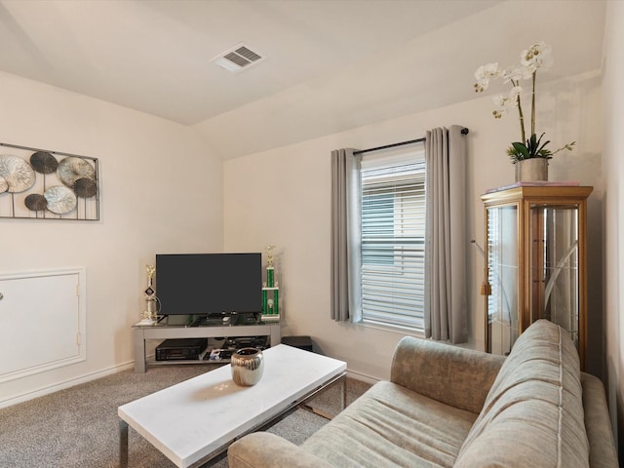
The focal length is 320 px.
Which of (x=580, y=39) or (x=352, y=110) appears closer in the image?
(x=580, y=39)

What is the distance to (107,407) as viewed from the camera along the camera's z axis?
2449 mm

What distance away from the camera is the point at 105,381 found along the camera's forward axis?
2.88 meters

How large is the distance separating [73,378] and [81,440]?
39.5 inches

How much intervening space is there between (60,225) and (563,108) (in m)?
3.93

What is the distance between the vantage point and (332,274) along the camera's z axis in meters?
2.96

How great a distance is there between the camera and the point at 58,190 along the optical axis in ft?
8.97

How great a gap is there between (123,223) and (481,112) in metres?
3.33

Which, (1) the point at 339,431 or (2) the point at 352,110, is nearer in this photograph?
(1) the point at 339,431

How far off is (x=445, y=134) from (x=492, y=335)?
1440 millimetres

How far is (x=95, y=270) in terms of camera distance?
2971 mm

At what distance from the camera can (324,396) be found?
8.45 ft

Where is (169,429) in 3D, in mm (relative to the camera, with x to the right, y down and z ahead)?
(-610, 835, 1355)

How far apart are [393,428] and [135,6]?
2611mm

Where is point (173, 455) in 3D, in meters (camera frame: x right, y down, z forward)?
(-0.53, 0.85, 1.22)

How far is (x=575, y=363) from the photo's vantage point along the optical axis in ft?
3.73

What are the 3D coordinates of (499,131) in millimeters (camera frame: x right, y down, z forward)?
(1326, -726, 2242)

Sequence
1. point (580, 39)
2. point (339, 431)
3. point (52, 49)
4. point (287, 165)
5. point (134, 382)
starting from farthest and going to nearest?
point (287, 165), point (134, 382), point (52, 49), point (580, 39), point (339, 431)

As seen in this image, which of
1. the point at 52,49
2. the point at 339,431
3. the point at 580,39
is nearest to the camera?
the point at 339,431

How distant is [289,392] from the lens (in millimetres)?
1662

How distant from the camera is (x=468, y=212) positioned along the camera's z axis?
7.82ft

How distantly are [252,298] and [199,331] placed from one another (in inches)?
23.2

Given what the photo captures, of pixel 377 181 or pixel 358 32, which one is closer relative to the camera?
pixel 358 32
